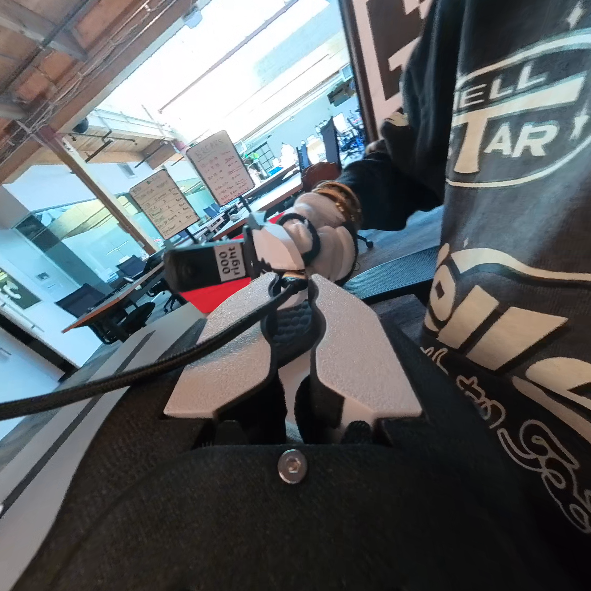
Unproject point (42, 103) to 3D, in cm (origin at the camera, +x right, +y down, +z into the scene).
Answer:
(-347.4, -263.5, 341.0)

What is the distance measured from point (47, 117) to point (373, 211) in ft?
17.447

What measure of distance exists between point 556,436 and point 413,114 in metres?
0.309

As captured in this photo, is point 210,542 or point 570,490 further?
point 570,490

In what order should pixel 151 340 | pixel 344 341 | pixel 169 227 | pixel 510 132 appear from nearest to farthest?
pixel 344 341 < pixel 510 132 < pixel 151 340 < pixel 169 227

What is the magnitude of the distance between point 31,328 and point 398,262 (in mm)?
5410

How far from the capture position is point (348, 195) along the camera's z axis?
289 millimetres

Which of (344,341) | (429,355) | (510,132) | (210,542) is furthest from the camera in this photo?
(429,355)

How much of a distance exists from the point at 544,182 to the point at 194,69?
250.48 inches

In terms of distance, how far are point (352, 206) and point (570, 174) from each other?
18.8 centimetres

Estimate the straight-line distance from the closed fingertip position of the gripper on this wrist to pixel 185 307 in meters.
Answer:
0.747

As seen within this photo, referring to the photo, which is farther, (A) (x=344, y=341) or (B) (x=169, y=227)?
(B) (x=169, y=227)

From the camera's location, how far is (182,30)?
3744 millimetres

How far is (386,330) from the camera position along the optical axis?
0.291ft

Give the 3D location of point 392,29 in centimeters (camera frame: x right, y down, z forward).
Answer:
(16.1, -44.2, 41.2)

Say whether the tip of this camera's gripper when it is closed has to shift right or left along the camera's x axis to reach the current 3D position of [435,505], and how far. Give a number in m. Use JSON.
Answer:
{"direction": "right", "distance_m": 0.025}

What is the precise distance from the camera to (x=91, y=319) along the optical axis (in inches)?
89.00

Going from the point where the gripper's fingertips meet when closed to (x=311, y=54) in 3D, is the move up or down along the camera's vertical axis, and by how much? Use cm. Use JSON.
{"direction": "up", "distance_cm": 478.4}

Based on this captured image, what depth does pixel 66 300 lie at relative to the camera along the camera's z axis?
101.72 inches

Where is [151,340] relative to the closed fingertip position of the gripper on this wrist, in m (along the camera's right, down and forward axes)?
(-0.400, 0.136, 0.548)

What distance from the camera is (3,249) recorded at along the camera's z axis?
163.02 inches

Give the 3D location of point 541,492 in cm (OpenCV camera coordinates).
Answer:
(12.6, 10.1, 12.7)

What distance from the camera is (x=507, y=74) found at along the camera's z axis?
13.8cm

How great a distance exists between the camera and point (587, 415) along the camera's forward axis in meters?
0.109

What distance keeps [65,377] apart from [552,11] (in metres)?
5.735

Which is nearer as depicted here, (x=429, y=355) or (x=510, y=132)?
(x=510, y=132)

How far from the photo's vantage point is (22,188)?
4244mm
